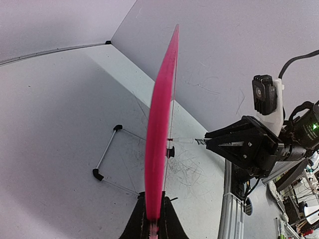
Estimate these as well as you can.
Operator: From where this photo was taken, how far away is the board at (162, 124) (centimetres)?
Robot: Approximately 5.2 centimetres.
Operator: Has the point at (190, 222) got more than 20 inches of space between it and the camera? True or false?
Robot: false
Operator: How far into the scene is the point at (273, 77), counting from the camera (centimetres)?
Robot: It's 55.4 centimetres away.
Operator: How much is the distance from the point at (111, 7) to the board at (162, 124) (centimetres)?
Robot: It's about 66.8 centimetres.
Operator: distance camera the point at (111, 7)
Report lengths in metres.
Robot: About 0.542 metres.
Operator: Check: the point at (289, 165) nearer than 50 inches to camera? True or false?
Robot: true
